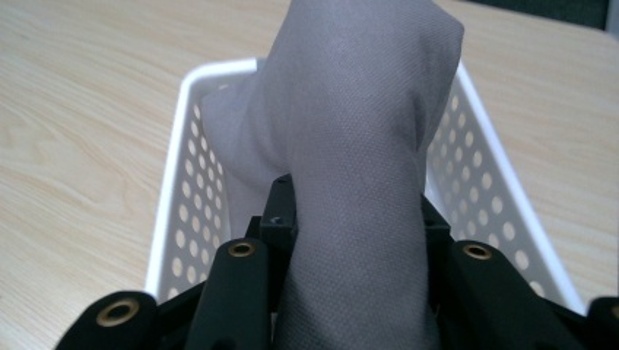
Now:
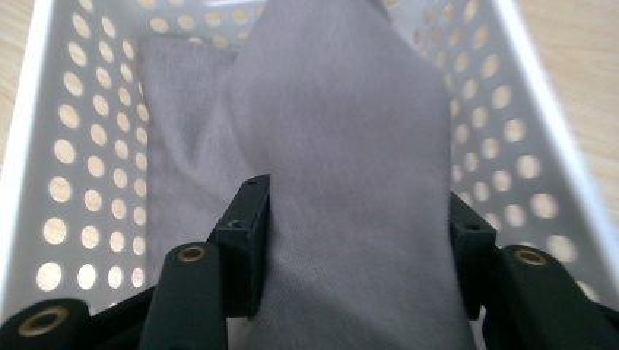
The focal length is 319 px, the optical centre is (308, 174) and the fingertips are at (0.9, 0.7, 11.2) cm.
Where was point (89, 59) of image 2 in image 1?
[197, 150]
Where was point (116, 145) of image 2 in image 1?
[205, 209]
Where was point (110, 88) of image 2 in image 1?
[205, 169]
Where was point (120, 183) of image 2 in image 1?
[206, 236]
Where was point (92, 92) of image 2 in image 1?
[197, 173]
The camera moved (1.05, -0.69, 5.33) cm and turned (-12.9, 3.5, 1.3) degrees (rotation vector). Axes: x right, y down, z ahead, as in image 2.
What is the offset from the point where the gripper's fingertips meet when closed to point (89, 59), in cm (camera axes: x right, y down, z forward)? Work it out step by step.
Same point in image 1: (197, 150)
Lens distortion: small
With the camera's turn undone = (197, 150) rotated by (12.9, -3.5, -1.3) degrees = (168, 77)
Parallax in x = 168 - 89 = 79 px
Pixels from centre = 168 - 308 = -140 px
Depth = (focal length * move right - pixels from centre * move ahead) / parallax = (319 * 1.05 - (-140) * 5.33) / 79 = (334.95 - (-746.2)) / 79 = 1081.15 / 79 = 13.7 cm
Right of the camera = (x - centre x) * depth / focal length = (89 - 308) * 13.7 / 319 = -9.4 cm
Down from the camera = (y - centre y) * depth / focal length = (59 - 174) * 13.7 / 319 = -4.9 cm
From the fingertips = (right, down, depth) - fingertips = (-9.4, -4.9, 13.7) - (0.9, 0.7, 11.2) = (-10.3, -5.6, 2.5) cm
Between the fingers? no
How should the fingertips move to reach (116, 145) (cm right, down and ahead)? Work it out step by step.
Same point in image 1: (205, 209)
Lens distortion: small
With the camera's turn undone = (205, 209) rotated by (12.9, -3.5, -1.3) degrees = (183, 139)
Parallax in x = 183 - 116 = 67 px
Pixels from centre = 183 - 308 = -125 px
Depth = (focal length * move right - pixels from centre * move ahead) / parallax = (319 * 1.05 - (-125) * 5.33) / 67 = (334.95 - (-666.25)) / 67 = 1001.2 / 67 = 14.9 cm
Right of the camera = (x - centre x) * depth / focal length = (116 - 308) * 14.9 / 319 = -9.0 cm
Down from the camera = (y - centre y) * depth / focal length = (145 - 174) * 14.9 / 319 = -1.4 cm
From the fingertips = (right, down, depth) - fingertips = (-9.0, -1.4, 14.9) - (0.9, 0.7, 11.2) = (-9.9, -2.1, 3.7) cm
Between the fingers? no
